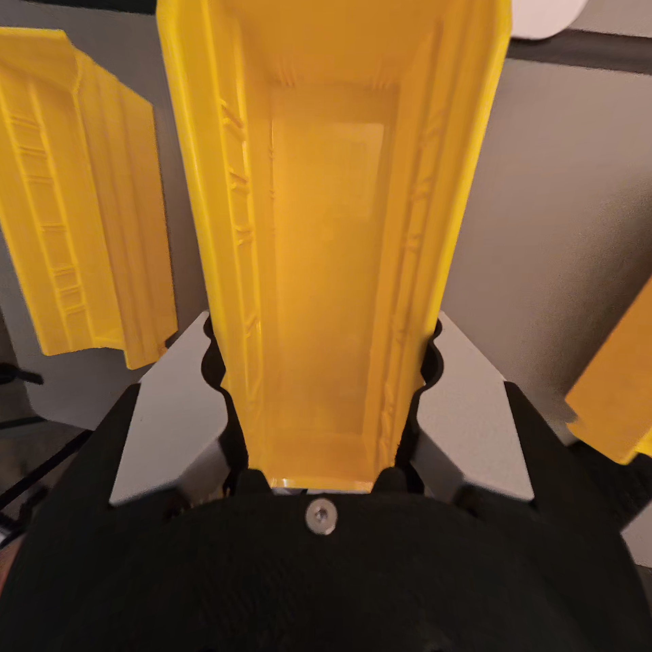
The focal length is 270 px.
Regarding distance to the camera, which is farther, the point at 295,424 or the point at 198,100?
the point at 295,424

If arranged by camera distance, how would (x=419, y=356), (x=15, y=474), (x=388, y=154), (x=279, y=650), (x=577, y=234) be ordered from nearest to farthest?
(x=279, y=650) < (x=419, y=356) < (x=388, y=154) < (x=577, y=234) < (x=15, y=474)

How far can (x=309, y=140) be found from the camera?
167 mm

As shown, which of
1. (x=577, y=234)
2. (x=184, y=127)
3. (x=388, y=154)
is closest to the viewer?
(x=184, y=127)

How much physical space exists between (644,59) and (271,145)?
1.090 feet

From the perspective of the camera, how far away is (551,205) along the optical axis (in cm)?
27.8

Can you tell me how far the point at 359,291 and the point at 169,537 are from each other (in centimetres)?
17.5

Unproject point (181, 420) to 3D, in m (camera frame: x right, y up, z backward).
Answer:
(-0.038, -0.025, -0.073)

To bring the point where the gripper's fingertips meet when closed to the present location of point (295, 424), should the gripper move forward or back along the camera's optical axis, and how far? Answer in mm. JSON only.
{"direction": "forward", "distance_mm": 90}

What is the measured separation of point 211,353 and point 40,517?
2.17 inches

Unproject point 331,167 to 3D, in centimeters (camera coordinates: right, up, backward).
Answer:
(0.4, 9.9, -17.2)

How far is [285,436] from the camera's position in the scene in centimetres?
23.6

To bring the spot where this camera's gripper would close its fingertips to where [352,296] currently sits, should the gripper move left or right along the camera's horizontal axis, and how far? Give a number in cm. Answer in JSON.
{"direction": "right", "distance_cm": 2.1}

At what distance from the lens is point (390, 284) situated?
16.8 cm

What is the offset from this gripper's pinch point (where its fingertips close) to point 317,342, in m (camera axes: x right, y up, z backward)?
(-0.005, -0.027, -0.067)

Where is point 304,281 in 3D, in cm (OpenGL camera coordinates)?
(-1.6, 3.3, -20.1)

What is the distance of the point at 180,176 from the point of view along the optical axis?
12.42 inches

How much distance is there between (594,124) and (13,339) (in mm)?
797

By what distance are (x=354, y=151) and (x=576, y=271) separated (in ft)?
0.947

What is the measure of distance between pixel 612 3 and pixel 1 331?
2.239m

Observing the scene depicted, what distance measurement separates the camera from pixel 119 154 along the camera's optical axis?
25.4 cm

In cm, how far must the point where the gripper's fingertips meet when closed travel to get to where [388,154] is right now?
10.1

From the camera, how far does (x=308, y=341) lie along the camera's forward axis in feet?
0.722

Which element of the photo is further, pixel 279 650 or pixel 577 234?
pixel 577 234

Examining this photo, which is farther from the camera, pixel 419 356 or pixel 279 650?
pixel 419 356

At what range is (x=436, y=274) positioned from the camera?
0.109 meters

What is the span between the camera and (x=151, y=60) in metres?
0.279
